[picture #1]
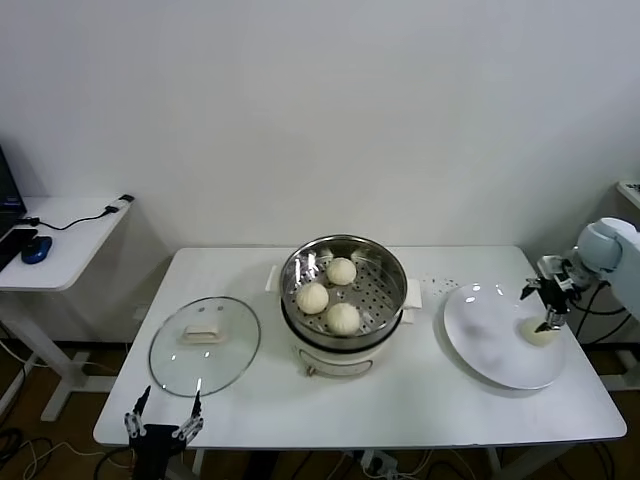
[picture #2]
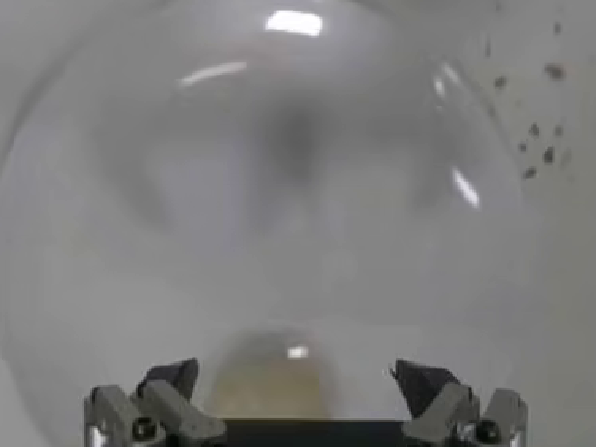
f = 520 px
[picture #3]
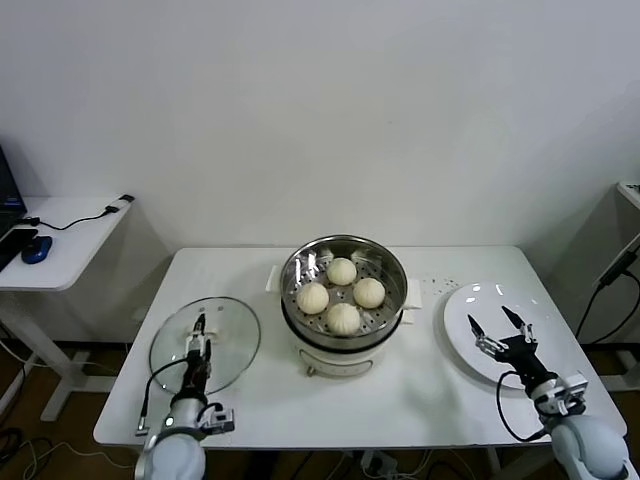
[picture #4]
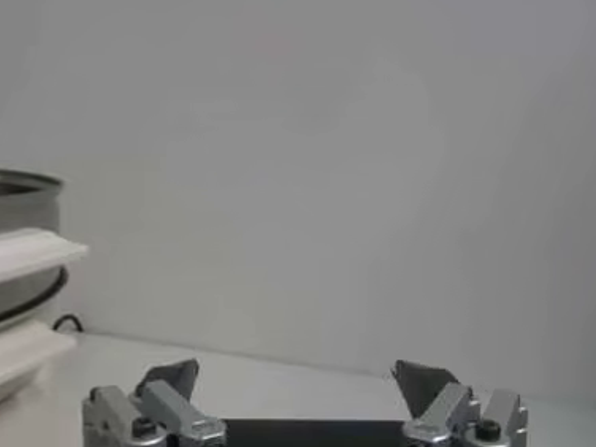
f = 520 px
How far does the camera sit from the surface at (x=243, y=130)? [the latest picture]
598 millimeters
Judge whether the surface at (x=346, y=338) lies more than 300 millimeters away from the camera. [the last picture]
yes
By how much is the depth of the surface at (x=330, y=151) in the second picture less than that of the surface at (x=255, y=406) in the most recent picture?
193 millimeters
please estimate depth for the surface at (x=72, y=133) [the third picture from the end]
283 millimeters
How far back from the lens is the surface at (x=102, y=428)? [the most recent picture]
156 millimeters
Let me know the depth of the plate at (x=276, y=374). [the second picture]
307 millimeters
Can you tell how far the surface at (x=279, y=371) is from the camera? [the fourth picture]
587 millimeters
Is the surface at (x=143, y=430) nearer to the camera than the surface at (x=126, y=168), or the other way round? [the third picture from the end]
the surface at (x=143, y=430)
